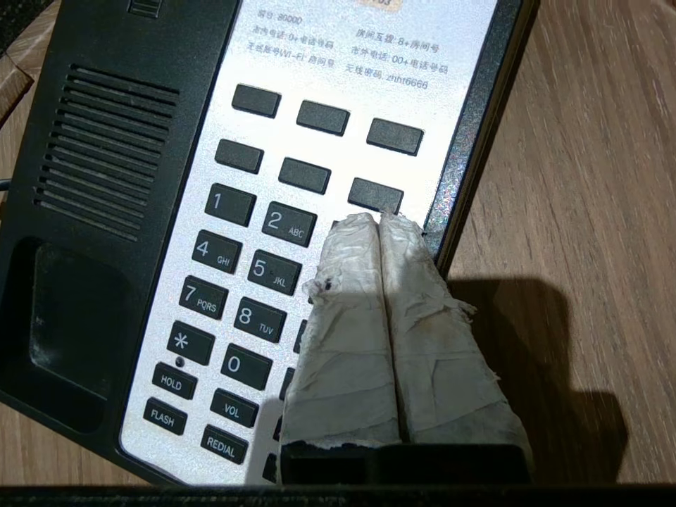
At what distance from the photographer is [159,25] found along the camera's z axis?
0.137 metres

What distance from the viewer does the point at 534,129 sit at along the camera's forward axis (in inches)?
6.32

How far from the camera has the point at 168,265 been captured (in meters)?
0.137

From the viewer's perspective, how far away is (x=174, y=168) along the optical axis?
0.136 metres

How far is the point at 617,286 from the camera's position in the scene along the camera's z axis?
0.490ft

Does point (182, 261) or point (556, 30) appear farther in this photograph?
point (556, 30)

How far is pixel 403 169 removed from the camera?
12.0 cm

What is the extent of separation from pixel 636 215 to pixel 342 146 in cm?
10.3

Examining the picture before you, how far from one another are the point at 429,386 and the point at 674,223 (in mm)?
126

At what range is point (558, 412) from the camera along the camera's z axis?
150 millimetres

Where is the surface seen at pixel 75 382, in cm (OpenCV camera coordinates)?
(-9.2, 4.5, 15.7)

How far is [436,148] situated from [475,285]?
0.061 meters

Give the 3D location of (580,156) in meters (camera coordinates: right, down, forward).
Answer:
(0.084, -0.033, 0.156)

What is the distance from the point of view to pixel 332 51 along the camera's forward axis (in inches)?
4.90

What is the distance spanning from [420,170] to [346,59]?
0.037 metres

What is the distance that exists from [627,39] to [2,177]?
25.7cm

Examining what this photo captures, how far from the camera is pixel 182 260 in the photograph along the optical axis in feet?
0.447

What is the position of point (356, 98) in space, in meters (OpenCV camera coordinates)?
(0.005, -0.042, 0.123)

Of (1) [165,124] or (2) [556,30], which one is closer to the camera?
(1) [165,124]

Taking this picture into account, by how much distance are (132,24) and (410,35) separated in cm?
8.6

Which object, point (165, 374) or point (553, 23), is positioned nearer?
point (165, 374)
